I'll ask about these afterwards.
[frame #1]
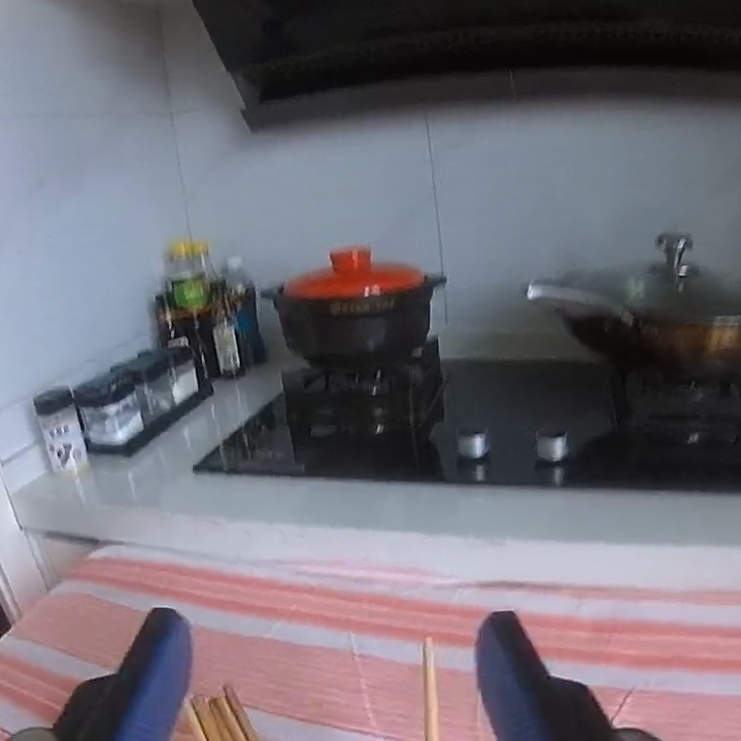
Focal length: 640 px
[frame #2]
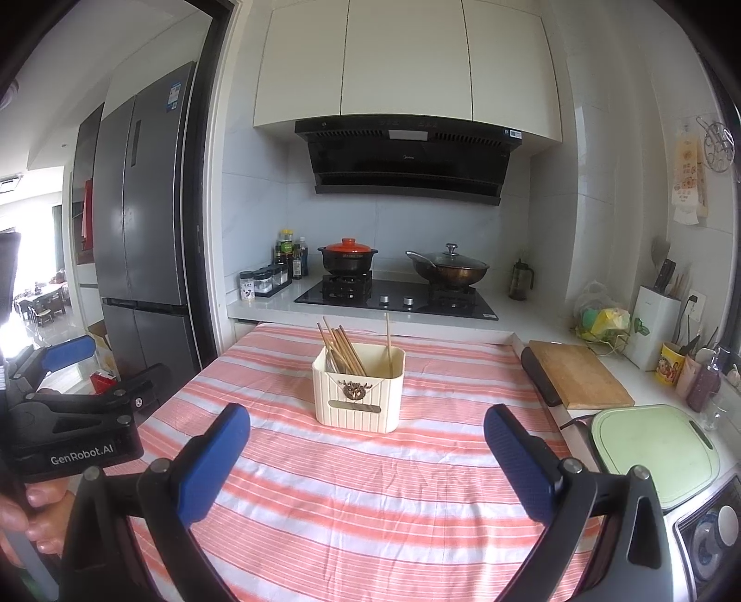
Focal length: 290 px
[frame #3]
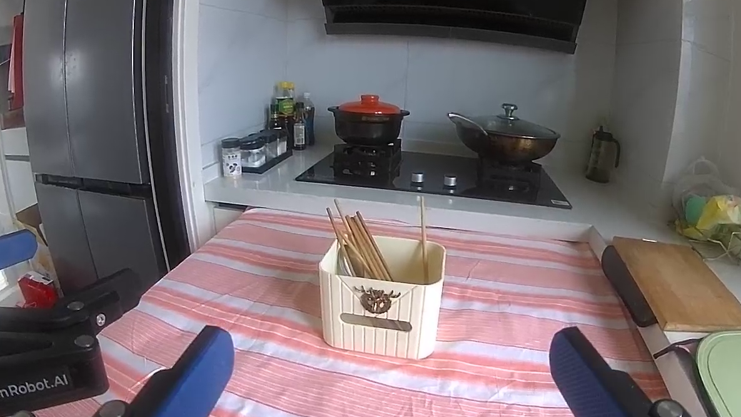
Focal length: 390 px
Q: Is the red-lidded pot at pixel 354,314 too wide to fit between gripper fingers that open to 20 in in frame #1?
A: No
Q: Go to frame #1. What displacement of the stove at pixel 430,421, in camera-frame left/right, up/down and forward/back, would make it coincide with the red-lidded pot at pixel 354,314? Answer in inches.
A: Left by 4 in, then up by 5 in, then back by 2 in
